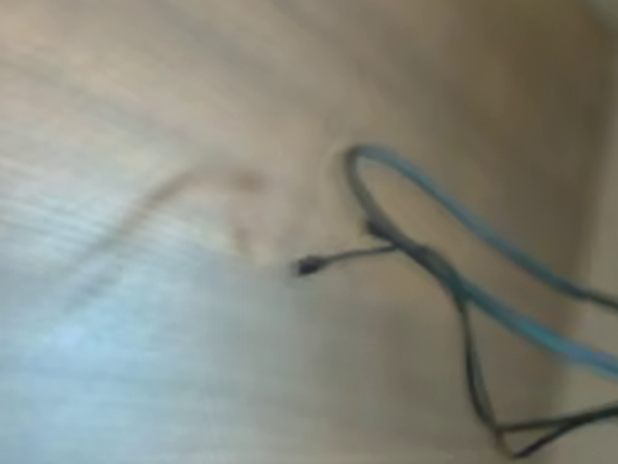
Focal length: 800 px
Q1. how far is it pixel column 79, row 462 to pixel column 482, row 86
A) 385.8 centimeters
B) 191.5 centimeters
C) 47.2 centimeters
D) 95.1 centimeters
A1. C

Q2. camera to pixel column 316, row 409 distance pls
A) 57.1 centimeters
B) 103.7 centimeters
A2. A

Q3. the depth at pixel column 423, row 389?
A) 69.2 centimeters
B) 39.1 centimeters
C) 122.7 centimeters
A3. A

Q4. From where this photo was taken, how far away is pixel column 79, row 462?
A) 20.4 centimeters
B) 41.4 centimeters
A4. B

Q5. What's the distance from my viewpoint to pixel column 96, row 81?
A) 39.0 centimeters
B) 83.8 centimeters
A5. A

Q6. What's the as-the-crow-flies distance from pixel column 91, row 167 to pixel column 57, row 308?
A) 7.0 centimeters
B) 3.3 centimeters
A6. A

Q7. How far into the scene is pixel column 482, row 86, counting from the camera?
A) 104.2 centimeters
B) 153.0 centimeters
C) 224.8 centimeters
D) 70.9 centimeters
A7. D

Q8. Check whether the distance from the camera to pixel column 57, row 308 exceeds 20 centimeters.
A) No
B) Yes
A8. B

